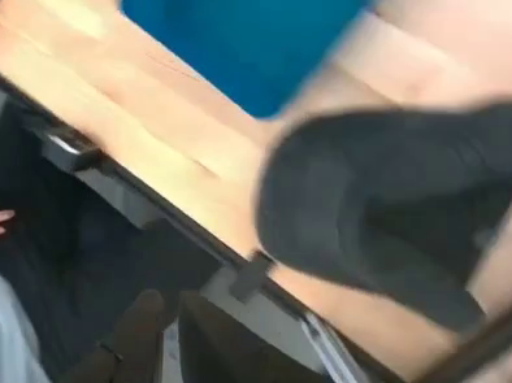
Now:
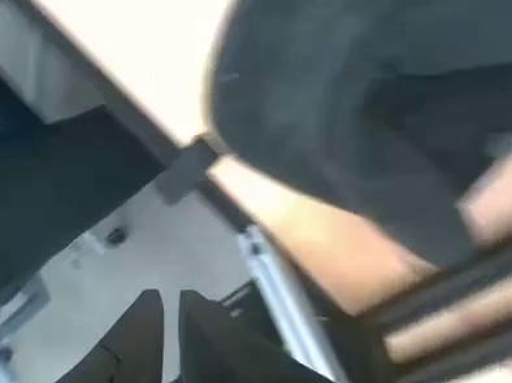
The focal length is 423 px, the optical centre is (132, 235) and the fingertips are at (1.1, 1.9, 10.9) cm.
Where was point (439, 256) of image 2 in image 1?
[461, 326]
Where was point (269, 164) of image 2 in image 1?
[310, 266]
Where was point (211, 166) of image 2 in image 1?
[268, 271]
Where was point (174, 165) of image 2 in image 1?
[241, 273]
